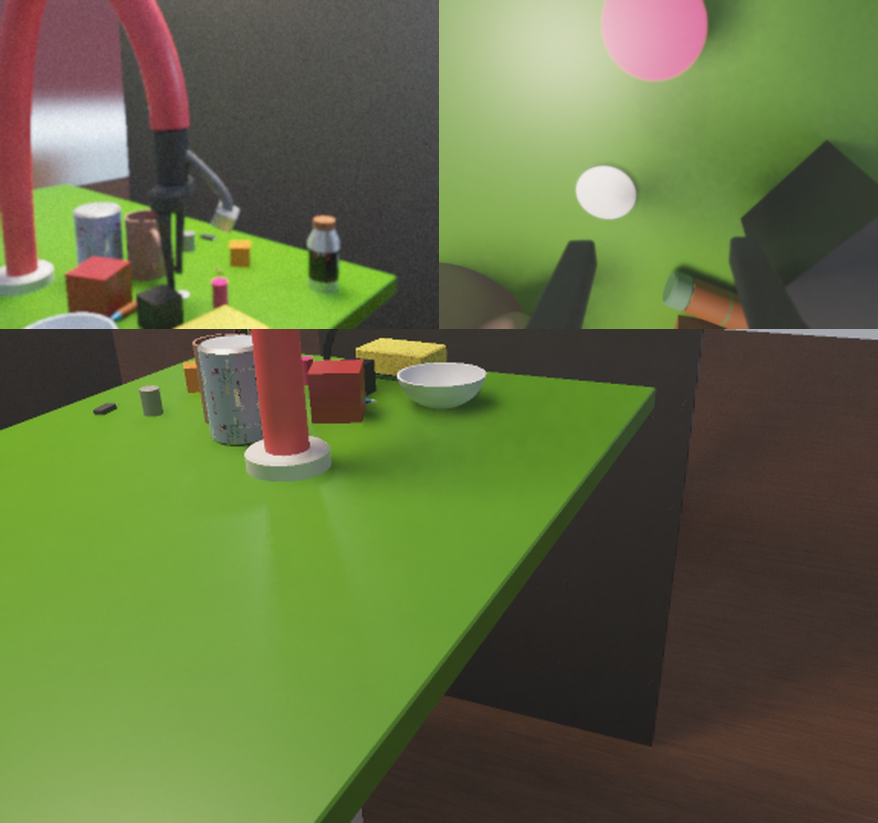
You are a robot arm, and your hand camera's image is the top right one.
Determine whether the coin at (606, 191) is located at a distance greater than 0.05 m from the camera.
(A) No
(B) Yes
(B) Yes
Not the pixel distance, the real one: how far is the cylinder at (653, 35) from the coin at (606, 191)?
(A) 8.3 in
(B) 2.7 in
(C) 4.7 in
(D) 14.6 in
(B) 2.7 in
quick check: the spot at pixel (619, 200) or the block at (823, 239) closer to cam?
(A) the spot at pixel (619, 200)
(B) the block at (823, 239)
(B) the block at (823, 239)
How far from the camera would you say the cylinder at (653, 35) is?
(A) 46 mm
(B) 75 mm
(B) 75 mm
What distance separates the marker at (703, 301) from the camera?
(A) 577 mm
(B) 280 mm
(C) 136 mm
(C) 136 mm
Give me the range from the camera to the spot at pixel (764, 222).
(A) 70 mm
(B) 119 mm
(B) 119 mm
